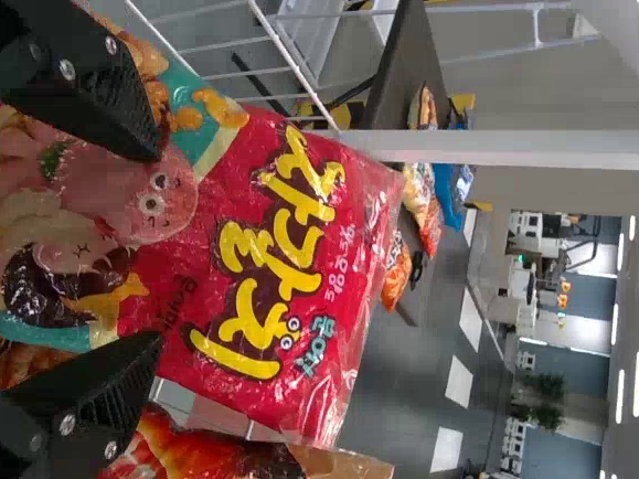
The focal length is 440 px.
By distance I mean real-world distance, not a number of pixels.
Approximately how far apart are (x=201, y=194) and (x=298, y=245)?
0.166 ft

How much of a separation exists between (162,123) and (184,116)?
0.010 meters

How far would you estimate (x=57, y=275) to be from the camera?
168 mm

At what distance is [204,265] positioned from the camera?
185 mm

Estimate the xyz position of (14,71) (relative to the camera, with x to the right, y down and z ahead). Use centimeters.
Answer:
(-6.2, -3.4, 8.8)

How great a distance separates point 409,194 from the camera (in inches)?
44.35

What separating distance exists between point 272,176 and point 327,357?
9.2 centimetres

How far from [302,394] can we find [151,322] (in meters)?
0.078

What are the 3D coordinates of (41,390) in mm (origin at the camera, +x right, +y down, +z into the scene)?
(-70, 38, 108)

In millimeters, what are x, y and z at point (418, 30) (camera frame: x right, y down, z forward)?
(281, -593, 1227)

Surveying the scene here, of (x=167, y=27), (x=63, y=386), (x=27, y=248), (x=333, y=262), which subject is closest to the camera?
(x=63, y=386)

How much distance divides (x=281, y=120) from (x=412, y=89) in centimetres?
106.8

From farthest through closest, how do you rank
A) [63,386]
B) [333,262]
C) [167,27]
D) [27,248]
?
[167,27]
[333,262]
[27,248]
[63,386]

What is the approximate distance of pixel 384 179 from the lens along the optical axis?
0.263 metres

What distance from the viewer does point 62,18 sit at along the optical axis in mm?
102

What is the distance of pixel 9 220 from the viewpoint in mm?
164

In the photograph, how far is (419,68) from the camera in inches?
48.62

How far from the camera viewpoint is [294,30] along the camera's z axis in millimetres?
1865

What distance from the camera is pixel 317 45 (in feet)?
6.631

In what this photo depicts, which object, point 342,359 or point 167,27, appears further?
point 167,27

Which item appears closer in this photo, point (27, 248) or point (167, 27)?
point (27, 248)

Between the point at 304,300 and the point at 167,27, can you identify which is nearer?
the point at 304,300

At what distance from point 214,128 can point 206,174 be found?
23mm
